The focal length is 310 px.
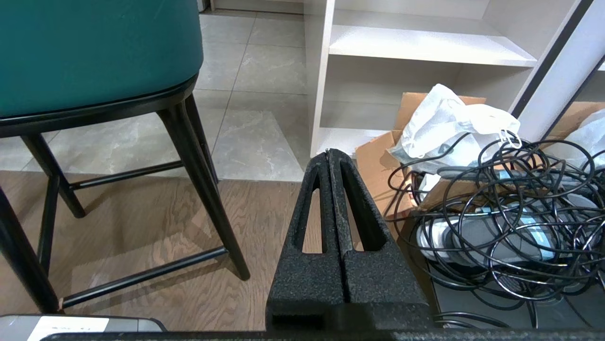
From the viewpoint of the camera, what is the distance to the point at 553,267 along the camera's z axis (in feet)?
1.762

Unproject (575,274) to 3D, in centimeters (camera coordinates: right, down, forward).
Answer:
(47.6, 17.8, 52.7)

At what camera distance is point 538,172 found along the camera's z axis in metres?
0.661

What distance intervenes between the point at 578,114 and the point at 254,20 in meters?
1.928

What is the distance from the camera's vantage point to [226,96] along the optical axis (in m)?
1.430

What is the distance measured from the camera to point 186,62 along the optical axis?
1.320 ft

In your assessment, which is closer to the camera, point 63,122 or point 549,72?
point 63,122

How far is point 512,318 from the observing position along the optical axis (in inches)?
20.79

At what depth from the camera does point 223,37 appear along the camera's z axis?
1.907 meters

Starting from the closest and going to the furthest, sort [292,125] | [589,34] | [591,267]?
[591,267] < [589,34] < [292,125]

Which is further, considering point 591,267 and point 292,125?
point 292,125

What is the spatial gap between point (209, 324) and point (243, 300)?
0.094 m

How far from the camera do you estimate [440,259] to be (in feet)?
1.889

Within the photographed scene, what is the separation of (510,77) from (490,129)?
1.315ft

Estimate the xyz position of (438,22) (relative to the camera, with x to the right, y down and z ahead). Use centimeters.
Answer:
(44.5, -49.5, 99.8)

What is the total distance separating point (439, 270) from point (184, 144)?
526 mm

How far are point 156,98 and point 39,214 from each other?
78.0 cm

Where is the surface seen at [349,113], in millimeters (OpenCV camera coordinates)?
(185, -239, 1250)

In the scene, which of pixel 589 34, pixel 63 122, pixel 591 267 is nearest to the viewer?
pixel 63 122

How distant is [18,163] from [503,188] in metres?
1.445

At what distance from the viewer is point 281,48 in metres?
1.842

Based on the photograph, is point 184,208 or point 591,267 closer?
point 591,267

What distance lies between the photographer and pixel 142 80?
14.83 inches
